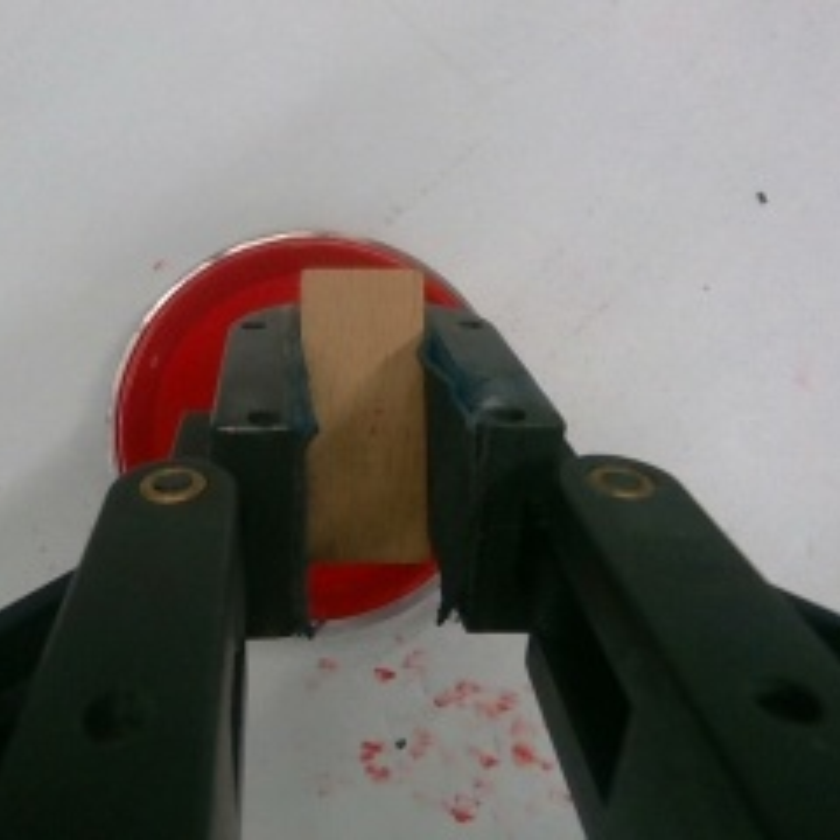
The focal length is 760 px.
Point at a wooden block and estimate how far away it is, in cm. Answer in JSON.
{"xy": [358, 302], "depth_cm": 10.3}
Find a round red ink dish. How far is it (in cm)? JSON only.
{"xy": [246, 281], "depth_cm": 15.5}
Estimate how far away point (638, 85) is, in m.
0.172
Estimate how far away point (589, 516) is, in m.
0.074
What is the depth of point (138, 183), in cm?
17.4
